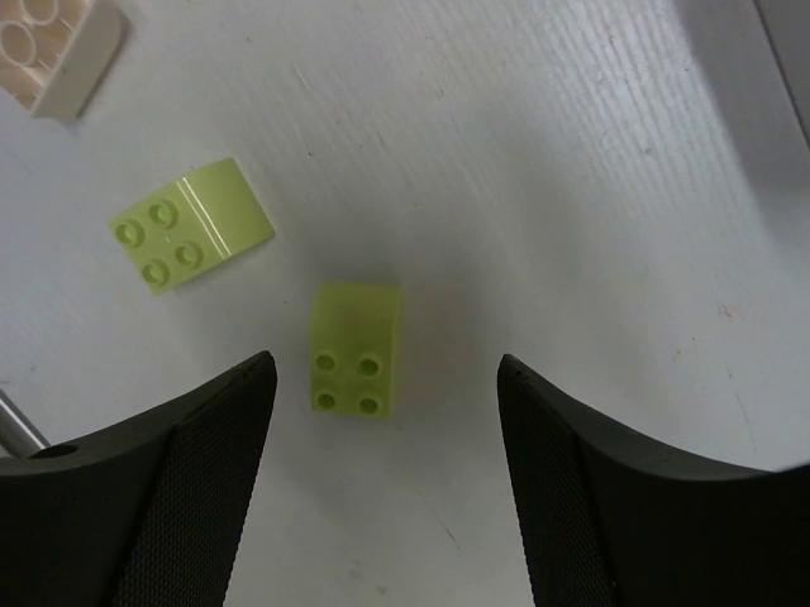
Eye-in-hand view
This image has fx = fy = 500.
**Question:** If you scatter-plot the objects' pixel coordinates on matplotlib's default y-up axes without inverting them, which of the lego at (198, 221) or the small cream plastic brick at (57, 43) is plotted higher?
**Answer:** The lego.

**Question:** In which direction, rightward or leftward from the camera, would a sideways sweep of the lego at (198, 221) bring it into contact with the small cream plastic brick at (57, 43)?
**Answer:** Leftward.

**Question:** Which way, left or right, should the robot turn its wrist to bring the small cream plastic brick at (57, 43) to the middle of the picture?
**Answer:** Left.

